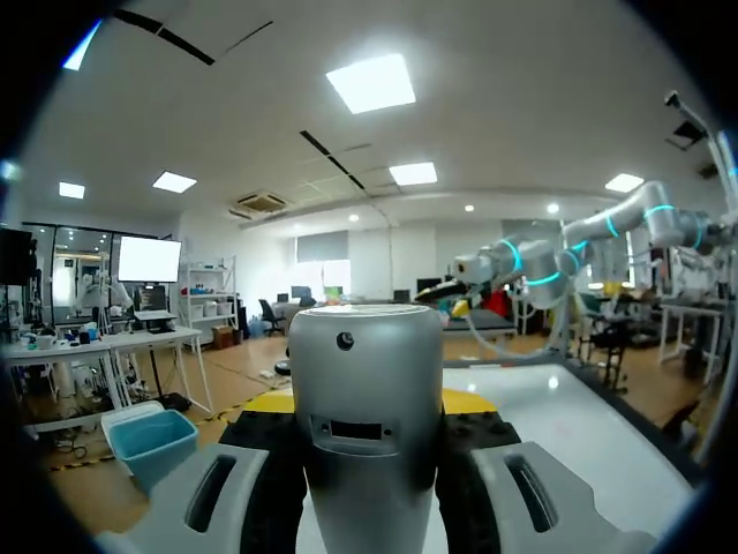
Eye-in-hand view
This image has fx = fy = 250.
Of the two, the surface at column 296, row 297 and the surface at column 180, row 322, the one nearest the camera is the surface at column 180, row 322.
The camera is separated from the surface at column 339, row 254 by 5.47 metres.
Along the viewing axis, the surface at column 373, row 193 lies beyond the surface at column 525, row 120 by 2.27 metres.
